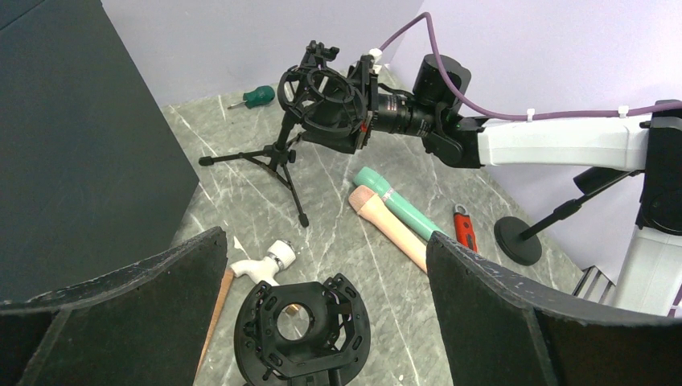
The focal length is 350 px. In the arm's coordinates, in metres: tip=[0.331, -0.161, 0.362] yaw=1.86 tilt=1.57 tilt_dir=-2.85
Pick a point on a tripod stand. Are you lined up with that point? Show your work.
Tripod stand: at (277, 152)
Spot straight below the gripper: (269, 326)
Gap right in the image ~ -0.006 m (measured in the arm's xy plane; from this camera angle, the point appears right of the landing spot)
Gap up in the image ~ 0.286 m
Image right, in the arm's axes = (cos(yaw), sin(yaw)) = (cos(1.86), sin(1.86)) = (-0.285, 0.958)
Image up, in the arm's axes = (-sin(yaw), cos(yaw)) = (-0.958, -0.285)
Move = gap right * image right + gap up * image up = -0.006 * (-0.285, 0.958) + 0.286 * (-0.958, -0.285) = (-0.272, -0.087) m
Goal = tip + move = (0.331, -0.161) + (-0.272, -0.087) = (0.059, -0.248) m
Distance to move = sqrt((-0.272)**2 + (-0.087)**2) = 0.286 m
Lined up (within 0.02 m)? 0.286 >= 0.02, so no
